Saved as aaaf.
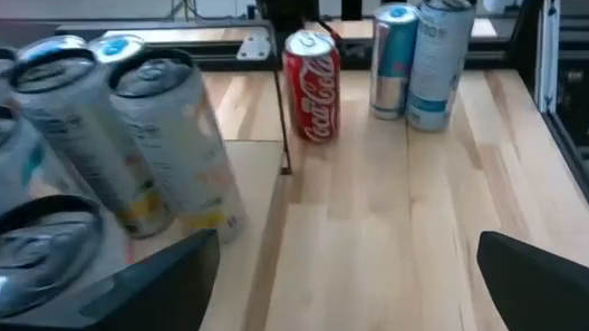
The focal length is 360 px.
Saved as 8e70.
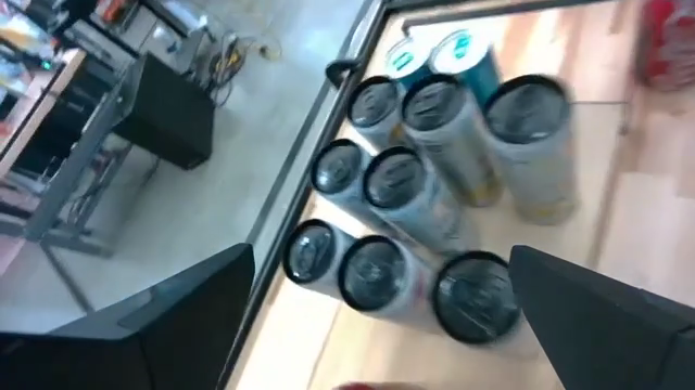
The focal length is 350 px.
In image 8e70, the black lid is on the right.
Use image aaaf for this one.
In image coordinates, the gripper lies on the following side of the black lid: right.
